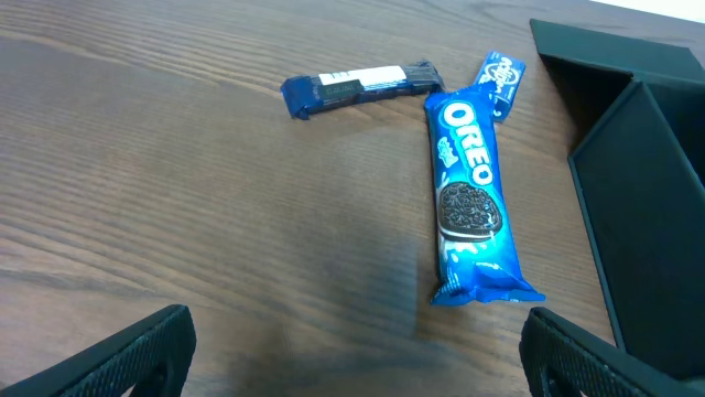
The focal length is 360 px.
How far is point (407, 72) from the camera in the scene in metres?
0.31

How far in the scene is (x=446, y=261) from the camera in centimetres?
19.8

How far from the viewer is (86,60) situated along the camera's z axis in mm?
308

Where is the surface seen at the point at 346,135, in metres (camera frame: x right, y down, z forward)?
(-0.008, -0.051, 0.288)

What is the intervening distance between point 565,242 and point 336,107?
202 mm

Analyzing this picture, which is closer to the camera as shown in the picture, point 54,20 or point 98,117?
point 98,117

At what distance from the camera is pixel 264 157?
26.6 cm

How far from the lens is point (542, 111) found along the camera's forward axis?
336 mm

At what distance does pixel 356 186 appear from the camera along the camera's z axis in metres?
0.26

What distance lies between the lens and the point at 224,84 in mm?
310

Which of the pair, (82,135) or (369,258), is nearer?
(369,258)

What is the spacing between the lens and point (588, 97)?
0.36 meters

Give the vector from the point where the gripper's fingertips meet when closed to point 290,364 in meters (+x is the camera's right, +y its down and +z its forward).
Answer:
(-0.033, 0.053, 0.091)

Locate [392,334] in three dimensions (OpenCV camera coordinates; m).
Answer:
(0.021, 0.076, 0.200)

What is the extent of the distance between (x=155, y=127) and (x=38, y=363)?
16.7 cm

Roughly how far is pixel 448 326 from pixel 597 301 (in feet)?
0.34

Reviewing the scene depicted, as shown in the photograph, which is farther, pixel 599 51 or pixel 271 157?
pixel 599 51

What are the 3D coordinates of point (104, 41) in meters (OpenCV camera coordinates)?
(-0.233, -0.145, 0.327)

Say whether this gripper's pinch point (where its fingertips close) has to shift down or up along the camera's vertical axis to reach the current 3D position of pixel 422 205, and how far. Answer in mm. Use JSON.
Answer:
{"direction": "up", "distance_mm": 29}

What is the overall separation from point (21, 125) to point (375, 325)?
290mm

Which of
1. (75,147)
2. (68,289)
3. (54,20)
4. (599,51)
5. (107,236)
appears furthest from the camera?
(599,51)

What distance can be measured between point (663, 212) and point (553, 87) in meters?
0.20

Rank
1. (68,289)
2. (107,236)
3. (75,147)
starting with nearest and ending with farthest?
1. (68,289)
2. (107,236)
3. (75,147)

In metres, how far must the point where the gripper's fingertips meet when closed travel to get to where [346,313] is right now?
0.11

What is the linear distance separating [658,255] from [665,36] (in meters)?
0.43

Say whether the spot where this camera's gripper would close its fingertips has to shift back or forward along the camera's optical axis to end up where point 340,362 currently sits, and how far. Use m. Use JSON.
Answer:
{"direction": "forward", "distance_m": 0.094}

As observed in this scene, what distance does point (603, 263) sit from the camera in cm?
23.8
